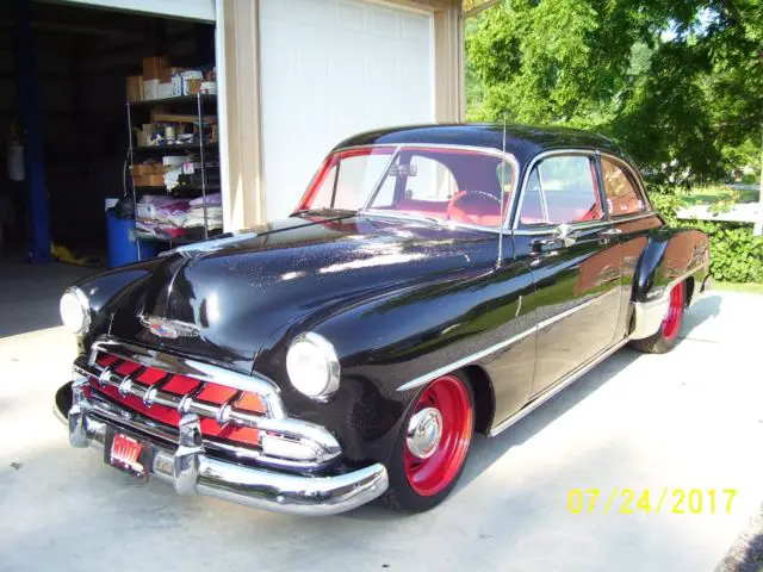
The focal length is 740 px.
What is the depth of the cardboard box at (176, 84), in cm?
777.7
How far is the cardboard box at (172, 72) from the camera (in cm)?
810.2
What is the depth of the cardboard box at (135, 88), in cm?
836.7
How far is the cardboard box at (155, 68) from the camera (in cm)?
819.5
